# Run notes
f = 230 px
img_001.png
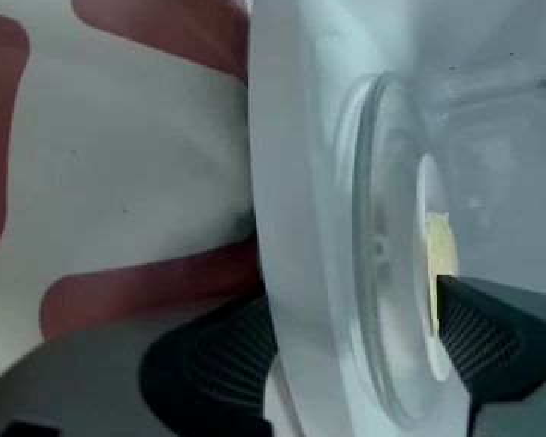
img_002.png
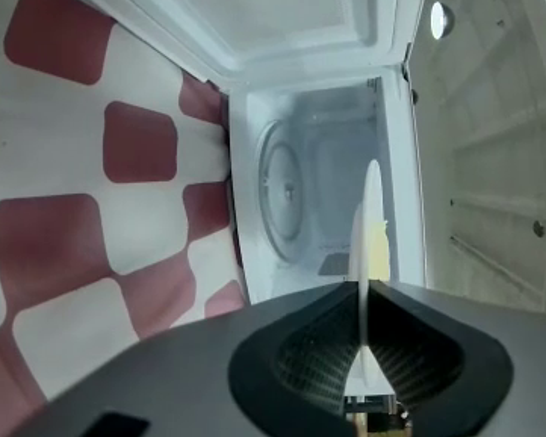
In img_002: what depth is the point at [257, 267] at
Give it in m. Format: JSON {"estimate_m": 0.322}
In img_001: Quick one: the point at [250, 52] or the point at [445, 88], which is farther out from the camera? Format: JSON {"estimate": "point at [445, 88]"}
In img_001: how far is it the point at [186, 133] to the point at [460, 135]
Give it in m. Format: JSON {"estimate_m": 0.287}
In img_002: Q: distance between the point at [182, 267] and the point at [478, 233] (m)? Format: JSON {"estimate_m": 4.750}
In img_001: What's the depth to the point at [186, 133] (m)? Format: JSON {"estimate_m": 0.086}
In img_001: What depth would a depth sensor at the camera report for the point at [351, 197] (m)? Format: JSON {"estimate_m": 0.076}
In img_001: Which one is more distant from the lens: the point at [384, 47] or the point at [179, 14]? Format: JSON {"estimate": "point at [384, 47]"}
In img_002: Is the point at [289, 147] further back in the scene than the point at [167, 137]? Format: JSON {"estimate": true}
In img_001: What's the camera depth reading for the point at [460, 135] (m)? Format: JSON {"estimate_m": 0.199}
